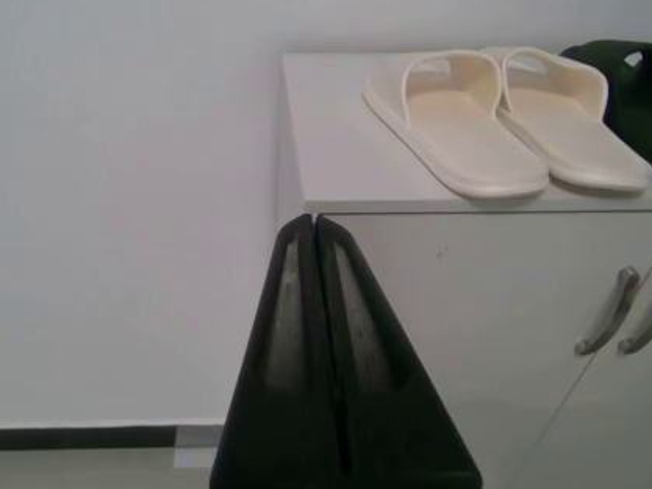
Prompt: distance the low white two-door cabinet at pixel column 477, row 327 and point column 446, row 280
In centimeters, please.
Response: approximately 5.9 cm

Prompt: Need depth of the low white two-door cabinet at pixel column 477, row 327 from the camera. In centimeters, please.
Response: approximately 36.9 cm

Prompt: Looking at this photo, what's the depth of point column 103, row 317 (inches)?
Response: approximately 25.4 in

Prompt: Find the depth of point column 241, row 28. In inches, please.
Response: approximately 18.5 in

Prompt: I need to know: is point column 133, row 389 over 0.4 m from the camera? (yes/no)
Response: yes

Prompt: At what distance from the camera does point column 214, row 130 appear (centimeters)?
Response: approximately 51.9 cm

